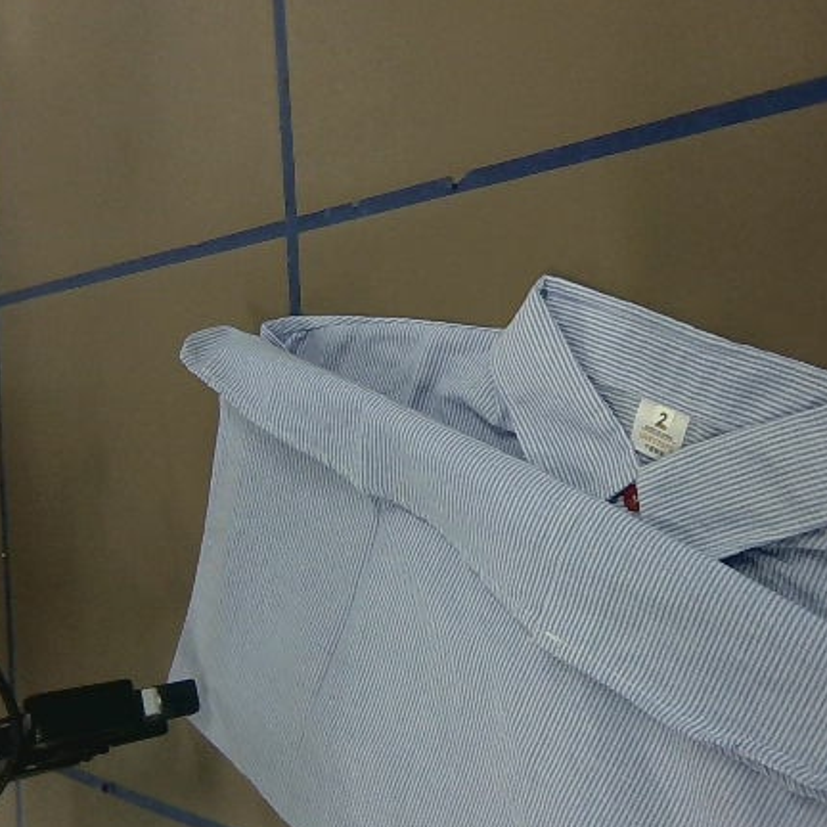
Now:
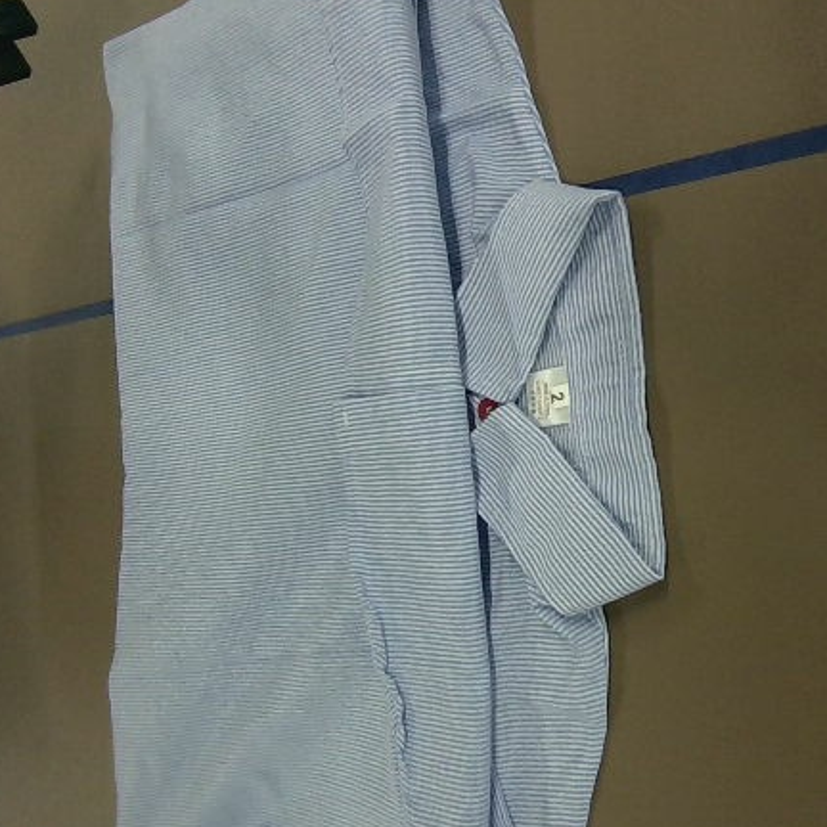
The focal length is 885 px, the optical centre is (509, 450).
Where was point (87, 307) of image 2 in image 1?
[124, 264]
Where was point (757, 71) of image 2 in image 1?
[763, 24]
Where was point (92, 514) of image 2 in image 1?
[135, 461]
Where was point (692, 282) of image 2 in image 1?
[700, 228]
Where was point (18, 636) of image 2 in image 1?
[67, 578]
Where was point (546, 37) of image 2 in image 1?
out of view
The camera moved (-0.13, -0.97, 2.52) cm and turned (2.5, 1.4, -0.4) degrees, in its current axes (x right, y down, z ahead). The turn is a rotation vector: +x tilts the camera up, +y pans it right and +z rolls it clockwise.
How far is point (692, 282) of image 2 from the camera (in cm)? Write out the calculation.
Same point in image 1: (700, 228)
Lens distortion: small
With the camera's turn undone = (700, 228) rotated by (-2.5, -1.4, 0.4) degrees = (677, 271)
Shift in x = 677 - 692 = -15 px
Pixels from centre = 677 - 509 = 168 px
Depth = (focal length * move right - pixels from centre * move ahead) / shift = (885 * (-0.13) - 168 * 2.52) / (-15) = (-115.05 - 423.36) / (-15) = -538.41 / (-15) = 35.9 cm
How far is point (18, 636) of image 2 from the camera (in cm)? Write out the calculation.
Same point in image 1: (67, 578)
Lens distortion: small
With the camera's turn undone = (67, 578) rotated by (-2.5, -1.4, 0.4) degrees = (35, 616)
Shift in y = 616 - 636 = -20 px
Pixels from centre = 616 - 450 = 166 px
Depth = (focal length * move down - pixels from centre * move ahead) / shift = (885 * (-0.97) - 166 * 2.52) / (-20) = (-858.45 - 418.32) / (-20) = -1276.77 / (-20) = 63.8 cm
